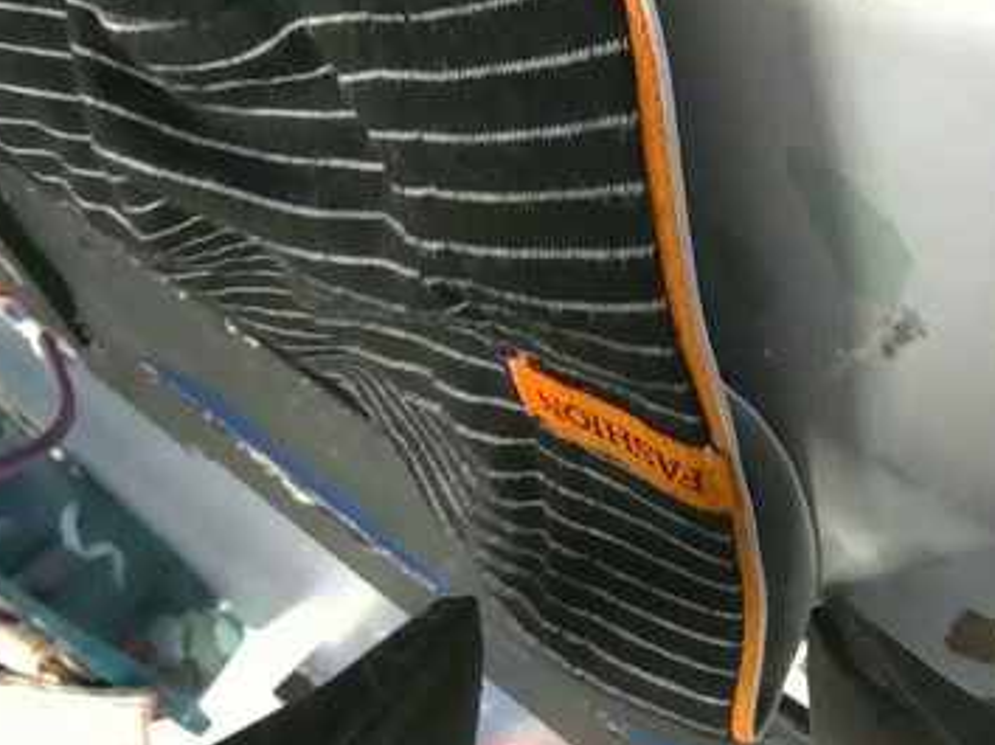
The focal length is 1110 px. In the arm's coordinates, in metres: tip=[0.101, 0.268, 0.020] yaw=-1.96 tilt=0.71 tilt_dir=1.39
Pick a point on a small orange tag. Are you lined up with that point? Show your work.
Small orange tag: pixel (690, 473)
Where the gripper would land if it went straight down: (641, 611)
Offset right in the image ~ 0.007 m
Offset up in the image ~ 0.042 m
Image right, in the arm's axes = (cos(yaw), sin(yaw)) = (cos(-1.96), sin(-1.96)) = (-0.379, -0.925)
Image up, in the arm's axes = (-sin(yaw), cos(yaw)) = (0.925, -0.379)
Move = offset right * image right + offset up * image up = 0.007 * (-0.379, -0.925) + 0.042 * (0.925, -0.379) = (0.036, -0.022) m
New position = tip + move = (0.101, 0.268) + (0.036, -0.022) = (0.137, 0.246) m
Length of the move = sqrt(0.036**2 + (-0.022)**2) = 0.042 m
Lined up (within 0.02 m)? 0.042 >= 0.02, so no
